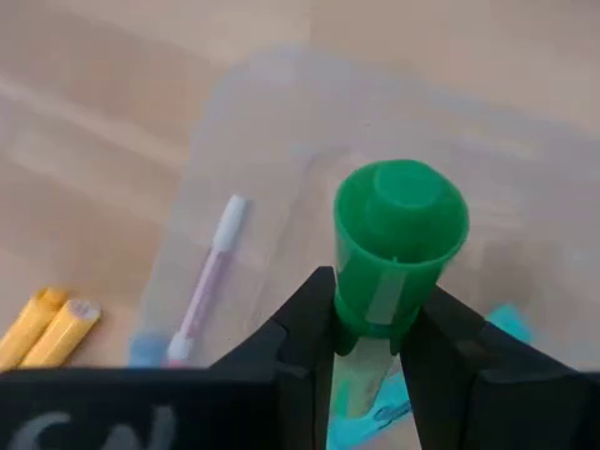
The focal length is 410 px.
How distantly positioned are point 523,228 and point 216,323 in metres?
0.16

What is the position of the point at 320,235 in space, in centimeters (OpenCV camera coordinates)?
(1.1, 0.5, 20.4)

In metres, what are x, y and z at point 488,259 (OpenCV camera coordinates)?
(0.087, 0.016, 0.181)

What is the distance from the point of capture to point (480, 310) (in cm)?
18.2

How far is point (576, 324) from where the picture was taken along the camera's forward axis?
17.0 cm

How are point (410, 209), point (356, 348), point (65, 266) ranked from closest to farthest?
point (410, 209), point (356, 348), point (65, 266)

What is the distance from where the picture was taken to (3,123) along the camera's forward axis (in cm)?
26.6

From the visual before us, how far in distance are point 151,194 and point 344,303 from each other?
0.18m

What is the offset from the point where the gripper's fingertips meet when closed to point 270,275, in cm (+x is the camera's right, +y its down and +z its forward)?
(-3.2, 0.8, 10.3)

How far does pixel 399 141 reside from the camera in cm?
19.5

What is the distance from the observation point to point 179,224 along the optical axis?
0.23m

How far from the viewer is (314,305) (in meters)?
0.08

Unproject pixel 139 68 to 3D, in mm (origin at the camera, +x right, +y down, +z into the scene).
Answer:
(-92, -91, 239)

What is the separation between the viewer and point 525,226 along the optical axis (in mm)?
177

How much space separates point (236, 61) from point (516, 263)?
0.574 feet

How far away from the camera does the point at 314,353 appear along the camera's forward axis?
0.06 metres

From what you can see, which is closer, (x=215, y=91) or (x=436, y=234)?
(x=436, y=234)

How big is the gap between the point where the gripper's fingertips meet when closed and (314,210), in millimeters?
101

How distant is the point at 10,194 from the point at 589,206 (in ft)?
1.05

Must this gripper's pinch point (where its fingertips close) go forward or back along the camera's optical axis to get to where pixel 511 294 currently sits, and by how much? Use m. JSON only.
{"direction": "forward", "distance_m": 0.070}

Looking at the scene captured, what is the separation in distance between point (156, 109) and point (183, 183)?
4.6cm

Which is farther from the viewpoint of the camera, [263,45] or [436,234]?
[263,45]

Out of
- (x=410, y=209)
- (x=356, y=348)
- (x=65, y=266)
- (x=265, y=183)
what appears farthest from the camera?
(x=65, y=266)

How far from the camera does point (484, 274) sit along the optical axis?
0.18 meters

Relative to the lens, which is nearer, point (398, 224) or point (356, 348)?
point (398, 224)

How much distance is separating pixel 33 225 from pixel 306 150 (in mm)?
176

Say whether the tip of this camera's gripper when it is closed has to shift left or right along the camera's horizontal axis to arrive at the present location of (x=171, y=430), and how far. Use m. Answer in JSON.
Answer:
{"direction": "left", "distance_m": 0.029}
